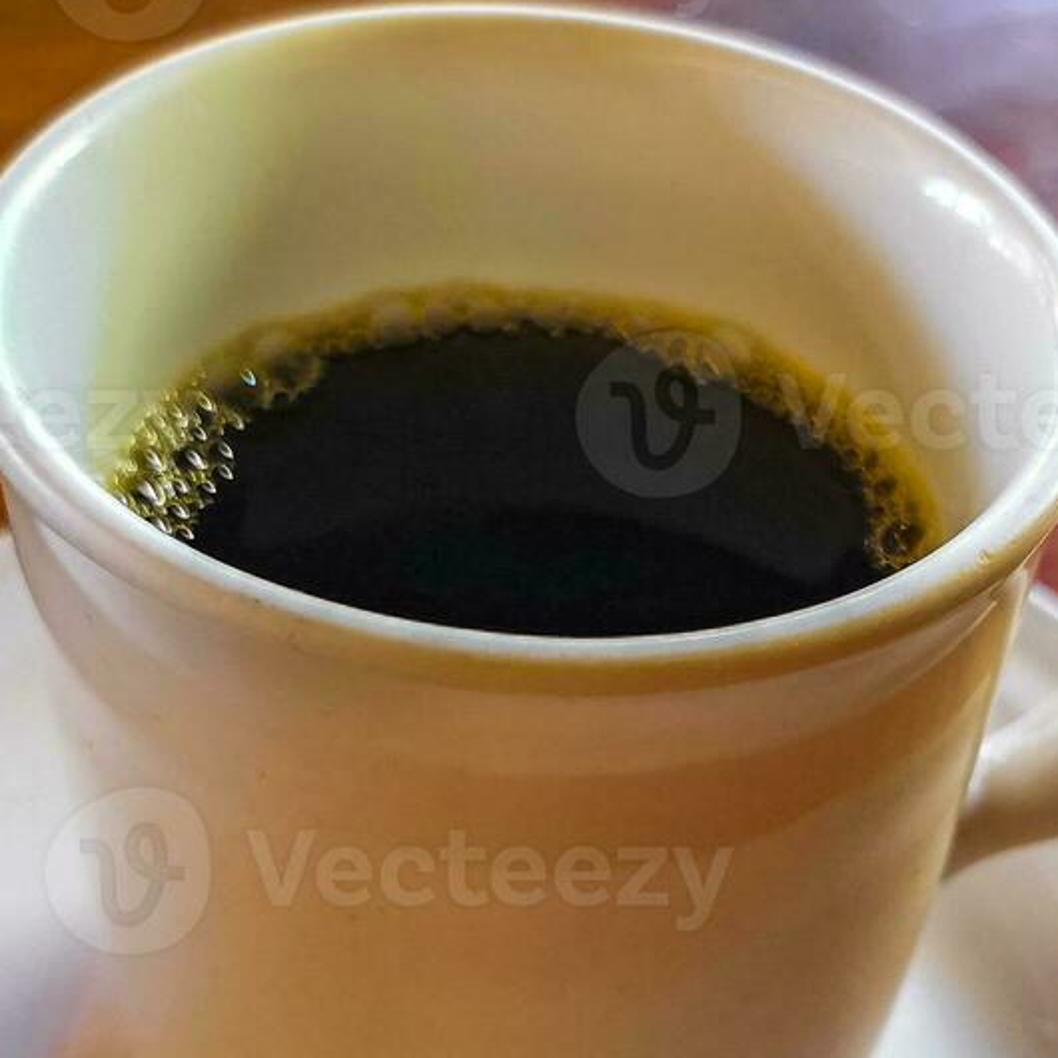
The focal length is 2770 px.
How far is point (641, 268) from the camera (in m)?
0.26
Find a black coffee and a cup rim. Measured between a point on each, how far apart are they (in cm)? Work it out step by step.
Black coffee: pixel (524, 466), depth ~ 25.3 cm
Cup rim: pixel (502, 649), depth ~ 17.2 cm
Gap across the image ~ 2.6 cm
Depth gap = 25.3 - 17.2 = 8.1 cm
Distance = sqrt(gap across the image**2 + depth gap**2) = sqrt(2.6**2 + 8.1**2) = 8.5 cm
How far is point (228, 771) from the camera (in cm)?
18.7
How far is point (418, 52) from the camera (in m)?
0.24
